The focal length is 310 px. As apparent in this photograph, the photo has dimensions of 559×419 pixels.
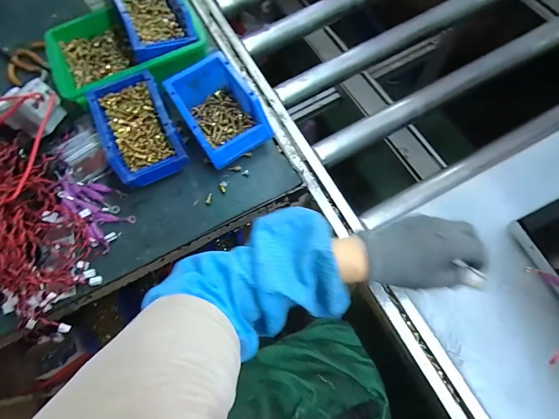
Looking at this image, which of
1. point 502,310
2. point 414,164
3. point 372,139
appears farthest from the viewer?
point 414,164

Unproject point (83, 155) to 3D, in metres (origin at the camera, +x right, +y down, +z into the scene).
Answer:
(-0.336, -0.093, 0.530)

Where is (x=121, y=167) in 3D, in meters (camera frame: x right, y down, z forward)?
(-0.234, -0.062, 0.458)

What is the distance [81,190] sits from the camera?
50.4 cm

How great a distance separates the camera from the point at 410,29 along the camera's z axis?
2.048 feet

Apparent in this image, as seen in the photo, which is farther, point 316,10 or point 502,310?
point 316,10

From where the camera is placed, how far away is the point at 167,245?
0.457 metres

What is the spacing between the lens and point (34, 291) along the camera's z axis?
0.427 metres

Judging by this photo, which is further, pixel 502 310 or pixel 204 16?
pixel 204 16

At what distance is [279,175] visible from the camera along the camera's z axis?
1.589 ft

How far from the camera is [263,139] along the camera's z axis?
19.25 inches

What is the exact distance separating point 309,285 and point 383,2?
1.269 metres

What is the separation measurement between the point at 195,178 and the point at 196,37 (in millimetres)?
235

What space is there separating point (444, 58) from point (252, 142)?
849 millimetres

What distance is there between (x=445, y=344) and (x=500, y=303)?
0.096 m

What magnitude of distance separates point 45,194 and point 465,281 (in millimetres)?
590

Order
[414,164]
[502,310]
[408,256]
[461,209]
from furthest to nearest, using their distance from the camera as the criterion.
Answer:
[414,164] > [461,209] > [502,310] > [408,256]

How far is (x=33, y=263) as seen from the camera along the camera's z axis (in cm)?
43.5

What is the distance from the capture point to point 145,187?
1.608ft

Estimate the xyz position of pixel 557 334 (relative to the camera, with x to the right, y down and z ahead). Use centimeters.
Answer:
(35.1, 15.8, 39.0)

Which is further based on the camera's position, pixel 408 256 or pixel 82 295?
pixel 82 295

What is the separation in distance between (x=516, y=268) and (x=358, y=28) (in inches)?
45.02

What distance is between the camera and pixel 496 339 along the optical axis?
40.0 cm
